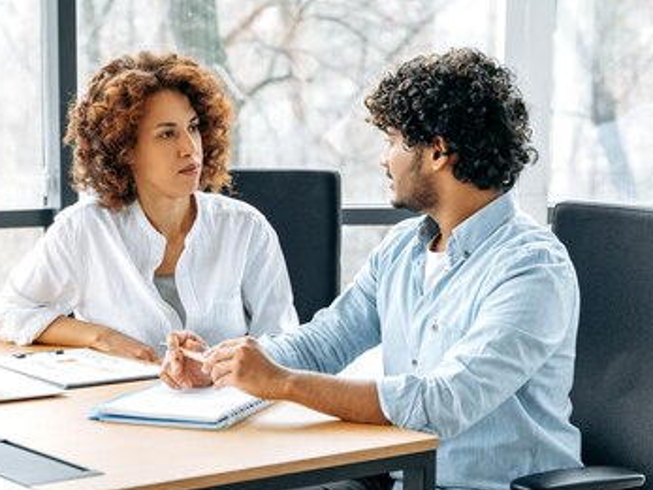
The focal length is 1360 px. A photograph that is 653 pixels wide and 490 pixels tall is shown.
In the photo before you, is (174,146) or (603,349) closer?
(603,349)

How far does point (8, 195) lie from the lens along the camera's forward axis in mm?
3770

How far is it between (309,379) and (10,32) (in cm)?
211

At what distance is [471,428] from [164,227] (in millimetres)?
1009

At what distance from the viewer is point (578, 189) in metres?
3.93

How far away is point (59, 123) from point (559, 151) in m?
1.42

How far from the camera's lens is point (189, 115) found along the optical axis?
2.93 metres

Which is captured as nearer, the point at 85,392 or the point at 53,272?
the point at 85,392

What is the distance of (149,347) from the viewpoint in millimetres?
2570

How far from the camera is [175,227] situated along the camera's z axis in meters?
2.88

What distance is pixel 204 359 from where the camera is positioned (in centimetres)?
206

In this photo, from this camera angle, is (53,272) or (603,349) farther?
(53,272)

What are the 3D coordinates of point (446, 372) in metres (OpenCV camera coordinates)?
(0.17, 0.18, 1.97)

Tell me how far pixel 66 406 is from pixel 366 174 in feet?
6.74

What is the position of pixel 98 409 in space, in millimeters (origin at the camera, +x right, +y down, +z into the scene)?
(-332, 240, 1974)

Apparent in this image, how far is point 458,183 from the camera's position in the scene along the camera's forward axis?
224 cm

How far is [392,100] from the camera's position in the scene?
230 centimetres

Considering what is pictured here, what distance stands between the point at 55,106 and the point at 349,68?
2.84ft

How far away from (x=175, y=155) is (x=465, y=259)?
2.91 feet

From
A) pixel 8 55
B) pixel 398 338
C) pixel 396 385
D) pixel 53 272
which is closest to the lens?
pixel 396 385

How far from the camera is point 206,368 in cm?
207

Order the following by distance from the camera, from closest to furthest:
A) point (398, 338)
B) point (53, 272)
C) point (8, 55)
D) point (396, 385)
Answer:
point (396, 385)
point (398, 338)
point (53, 272)
point (8, 55)

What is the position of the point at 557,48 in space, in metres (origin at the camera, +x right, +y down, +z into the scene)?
(0.66, -0.56, 3.89)
